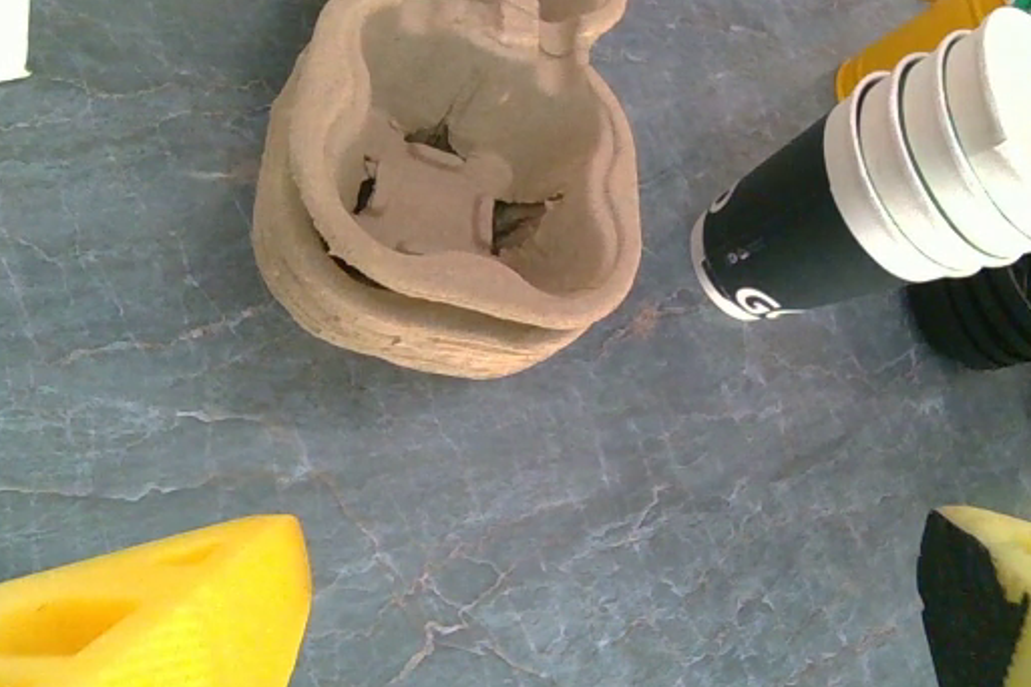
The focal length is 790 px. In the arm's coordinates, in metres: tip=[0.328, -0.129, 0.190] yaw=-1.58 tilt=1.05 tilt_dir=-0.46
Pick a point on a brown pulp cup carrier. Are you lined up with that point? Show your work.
Brown pulp cup carrier: pixel (445, 221)
Going straight down, the gripper lands at: (238, 601)
Error right in the picture ≈ 0.038 m
Error up in the picture ≈ 0.118 m
Picture right, in the arm's axes = (cos(yaw), sin(yaw)) = (cos(-1.58), sin(-1.58)) = (-0.009, -1.000)
Picture up, in the arm's axes = (-sin(yaw), cos(yaw)) = (1.000, -0.009)
Move = error right * picture right + error up * picture up = 0.038 * (-0.009, -1.000) + 0.118 * (1.000, -0.009) = (0.118, -0.039) m
New position = tip + move = (0.328, -0.129) + (0.118, -0.039) = (0.446, -0.168) m
Length of the move = sqrt(0.118^2 + (-0.039)^2) = 0.124 m
Lined up (within 0.02 m)? 0.124 >= 0.02, so no
